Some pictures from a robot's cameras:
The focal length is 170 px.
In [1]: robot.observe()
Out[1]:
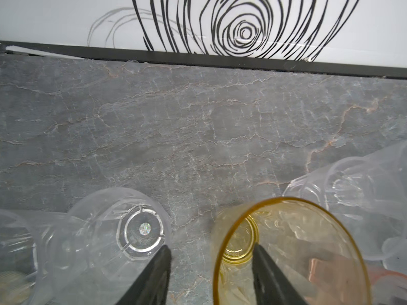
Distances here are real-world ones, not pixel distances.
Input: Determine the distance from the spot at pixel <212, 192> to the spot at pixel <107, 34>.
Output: 28.5 centimeters
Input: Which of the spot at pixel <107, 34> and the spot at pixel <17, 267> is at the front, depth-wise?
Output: the spot at pixel <17, 267>
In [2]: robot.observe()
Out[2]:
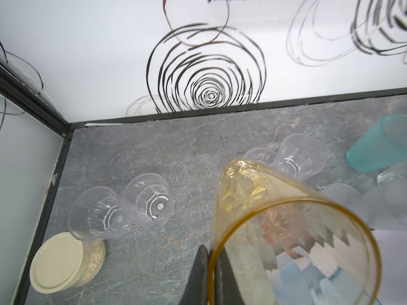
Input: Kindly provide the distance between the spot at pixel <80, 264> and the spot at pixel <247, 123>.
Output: 43.4 centimeters
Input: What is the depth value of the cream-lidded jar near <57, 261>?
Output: 28.3 centimeters
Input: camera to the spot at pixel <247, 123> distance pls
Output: 46.1 centimeters
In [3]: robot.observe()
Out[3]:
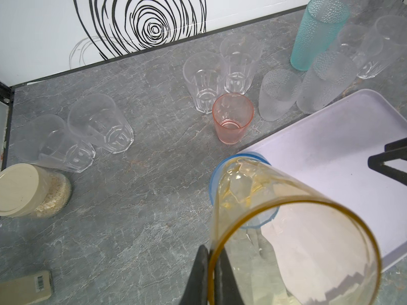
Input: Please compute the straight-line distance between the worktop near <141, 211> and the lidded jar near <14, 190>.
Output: 19.5 centimeters
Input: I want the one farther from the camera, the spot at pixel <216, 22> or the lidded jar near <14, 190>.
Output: the spot at pixel <216, 22>
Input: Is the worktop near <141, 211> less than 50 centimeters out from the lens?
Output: yes
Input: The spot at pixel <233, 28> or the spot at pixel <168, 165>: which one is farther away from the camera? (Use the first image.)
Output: the spot at pixel <233, 28>
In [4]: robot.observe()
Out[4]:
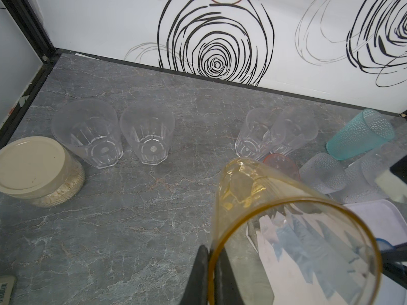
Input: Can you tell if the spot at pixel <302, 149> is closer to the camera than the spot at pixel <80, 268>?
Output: no
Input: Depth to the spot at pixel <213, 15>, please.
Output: 41.0 centimeters
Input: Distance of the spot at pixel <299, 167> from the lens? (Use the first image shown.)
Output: 24.4 centimeters
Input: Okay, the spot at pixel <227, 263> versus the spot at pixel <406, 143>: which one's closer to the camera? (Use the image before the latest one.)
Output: the spot at pixel <227, 263>
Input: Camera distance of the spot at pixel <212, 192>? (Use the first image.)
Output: 23.0 centimeters
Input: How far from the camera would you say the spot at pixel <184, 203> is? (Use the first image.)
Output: 22.5 centimeters
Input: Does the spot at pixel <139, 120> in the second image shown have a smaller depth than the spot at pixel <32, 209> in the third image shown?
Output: no
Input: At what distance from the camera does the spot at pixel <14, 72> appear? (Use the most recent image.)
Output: 40.0 centimeters
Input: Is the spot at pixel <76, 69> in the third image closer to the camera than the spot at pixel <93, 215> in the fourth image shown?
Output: no
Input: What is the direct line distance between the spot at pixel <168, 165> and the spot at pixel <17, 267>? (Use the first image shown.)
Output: 19.2 centimeters
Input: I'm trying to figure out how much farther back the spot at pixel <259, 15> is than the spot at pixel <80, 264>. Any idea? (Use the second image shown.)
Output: 6.1 centimeters
